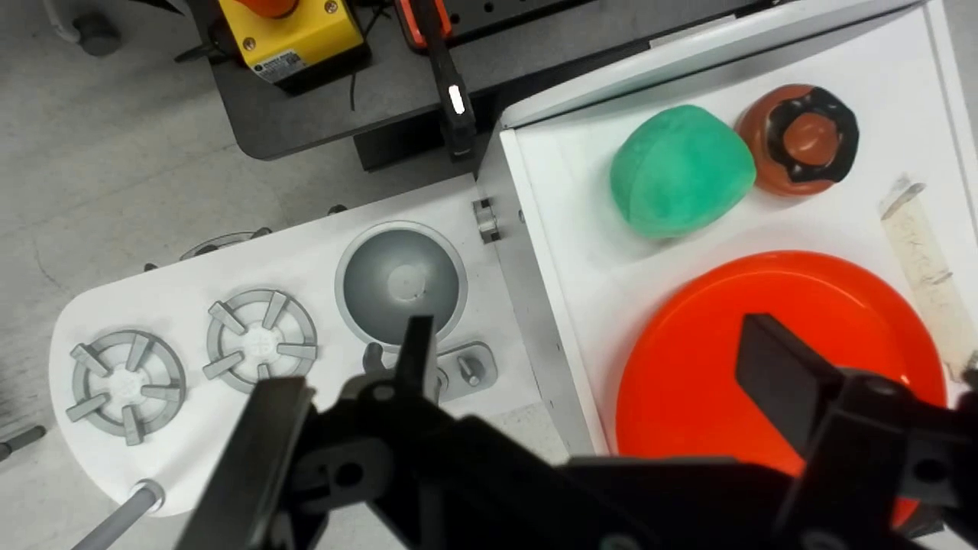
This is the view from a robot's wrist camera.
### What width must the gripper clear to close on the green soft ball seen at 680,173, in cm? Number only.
6.5

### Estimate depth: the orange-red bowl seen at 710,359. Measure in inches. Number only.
12.6

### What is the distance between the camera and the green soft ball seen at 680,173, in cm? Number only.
25.9

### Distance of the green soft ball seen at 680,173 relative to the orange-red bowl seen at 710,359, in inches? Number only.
4.7

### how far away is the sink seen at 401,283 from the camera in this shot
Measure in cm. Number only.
73.1

